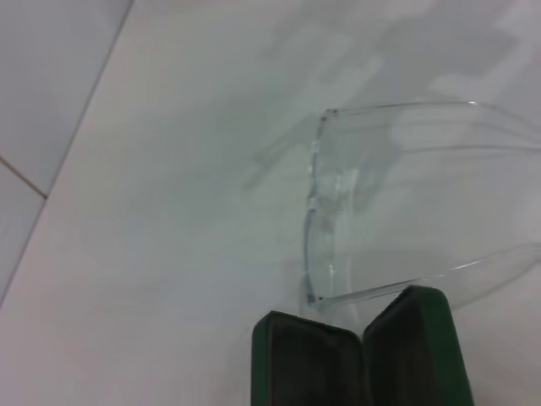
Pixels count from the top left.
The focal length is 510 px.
depth reading for the point at (74, 175) = 504 mm
the point at (292, 213) depth value = 379 mm
the point at (292, 213) to the point at (357, 184) straight line = 52 mm
